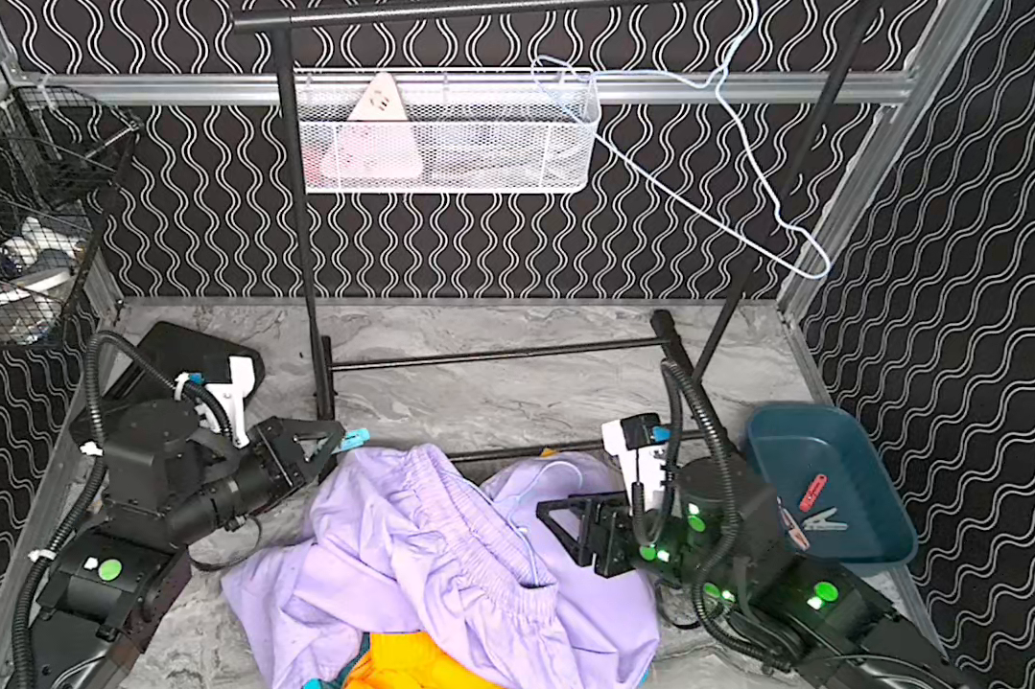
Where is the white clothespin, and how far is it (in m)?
(821, 521), 0.959 m
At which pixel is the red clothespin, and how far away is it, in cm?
(817, 484), 97.7 cm
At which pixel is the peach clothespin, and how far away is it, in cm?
(795, 533), 94.3 cm
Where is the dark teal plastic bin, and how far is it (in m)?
(792, 447), 1.054 m
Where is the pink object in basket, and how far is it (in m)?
(377, 141), 0.882 m
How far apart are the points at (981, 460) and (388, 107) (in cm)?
81.9
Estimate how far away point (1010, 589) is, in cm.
79.6
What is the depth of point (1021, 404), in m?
0.784
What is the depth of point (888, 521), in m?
0.930
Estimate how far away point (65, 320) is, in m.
0.765
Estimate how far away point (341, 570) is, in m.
0.818
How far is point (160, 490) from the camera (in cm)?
52.1
